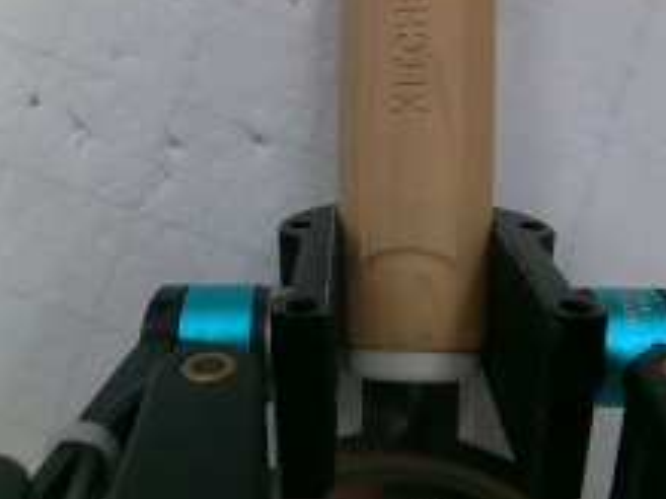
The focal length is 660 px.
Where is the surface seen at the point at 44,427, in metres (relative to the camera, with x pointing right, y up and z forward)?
(-0.047, -0.029, 0.110)

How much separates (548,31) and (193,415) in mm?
89

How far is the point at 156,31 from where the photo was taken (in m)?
0.113

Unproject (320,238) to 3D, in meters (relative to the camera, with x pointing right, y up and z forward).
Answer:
(-0.001, 0.001, 0.082)

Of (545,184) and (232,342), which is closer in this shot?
(232,342)

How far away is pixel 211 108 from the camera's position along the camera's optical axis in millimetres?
112

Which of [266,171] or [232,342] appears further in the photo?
[266,171]

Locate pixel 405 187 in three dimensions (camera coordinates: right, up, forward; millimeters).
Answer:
(9, 8, 80)

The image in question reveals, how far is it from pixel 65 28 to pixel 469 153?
0.075 m

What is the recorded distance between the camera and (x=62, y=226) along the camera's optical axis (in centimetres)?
11.1

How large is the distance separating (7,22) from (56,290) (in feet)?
0.153

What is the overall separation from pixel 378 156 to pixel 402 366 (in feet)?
0.084

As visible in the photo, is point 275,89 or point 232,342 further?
point 275,89

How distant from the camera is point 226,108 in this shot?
112 millimetres

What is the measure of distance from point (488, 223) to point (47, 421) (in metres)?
0.078

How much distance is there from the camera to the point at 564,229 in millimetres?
112

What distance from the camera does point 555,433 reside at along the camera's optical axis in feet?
0.229

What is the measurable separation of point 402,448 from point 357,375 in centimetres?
1.0

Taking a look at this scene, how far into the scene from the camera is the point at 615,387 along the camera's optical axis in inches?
2.86

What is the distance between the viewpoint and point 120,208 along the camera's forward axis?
0.111 m

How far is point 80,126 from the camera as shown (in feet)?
0.368
